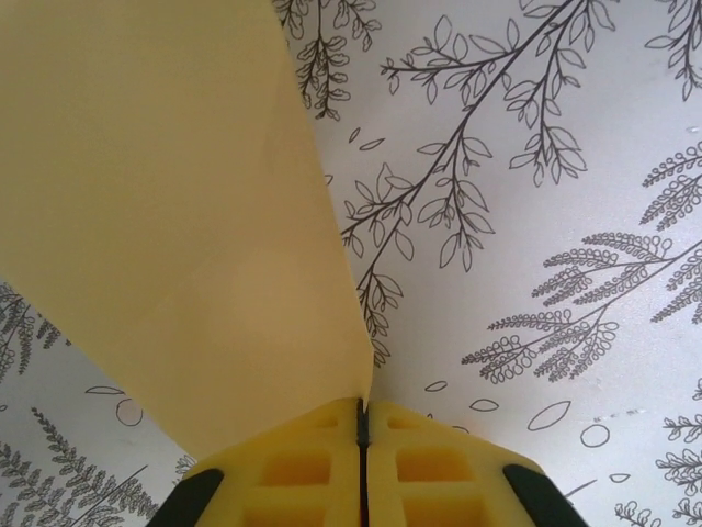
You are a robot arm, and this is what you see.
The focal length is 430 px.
How far off is the spot at pixel (612, 76) from whoever took this picture? Say it as you would aloud. -> three inches
From the spot at pixel (177, 76), how far is the spot at pixel (155, 492)? Say it as you would aloud. -> four inches
Tell me the distance from the camera to the spot at pixel (177, 76). Say it as you would aloud. -> four inches
Say the depth of the spot at pixel (574, 344). Say it as you would aloud. -> four inches
please estimate depth for the spot at pixel (155, 492)
Say it as you would aloud. -> five inches
Tell me how far into the scene the spot at pixel (184, 309) sits, measured from the camera. Say it as you would aloud. -> four inches
How far do you reckon the spot at pixel (574, 344) is from the spot at pixel (612, 76)? Say it as you would aloud. -> two inches
